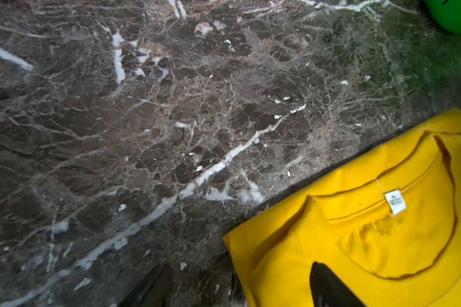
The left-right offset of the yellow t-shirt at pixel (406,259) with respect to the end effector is 13 centimetres to the right.
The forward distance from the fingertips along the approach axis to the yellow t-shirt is 4 centimetres.
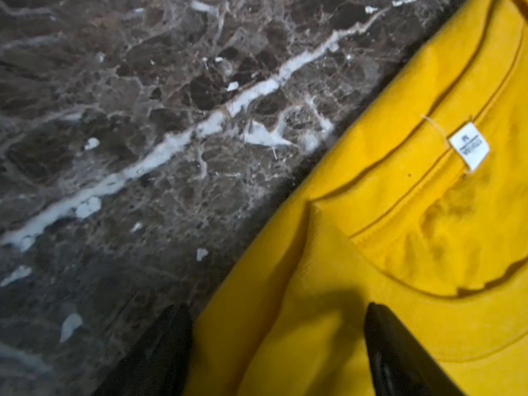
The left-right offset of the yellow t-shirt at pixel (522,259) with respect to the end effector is 10 centimetres to the right.
